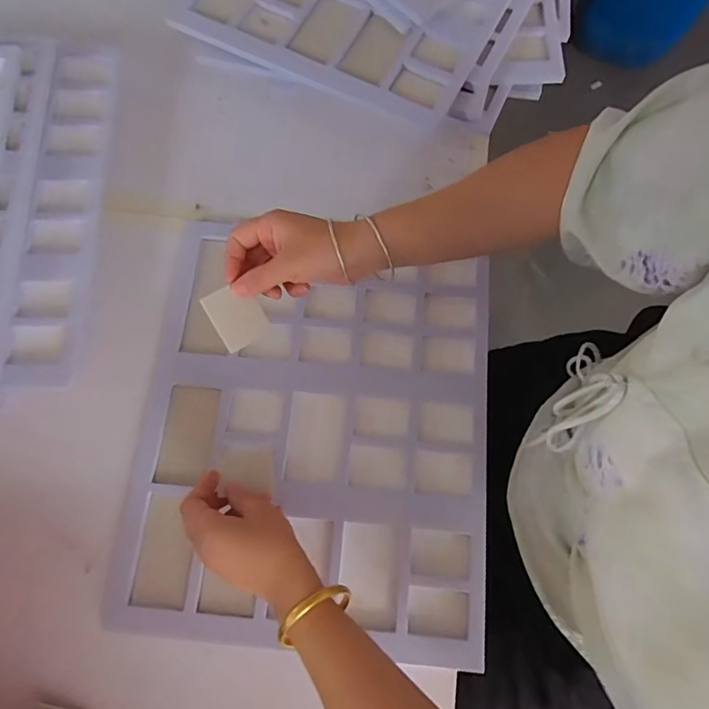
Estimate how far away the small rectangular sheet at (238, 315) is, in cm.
41.2
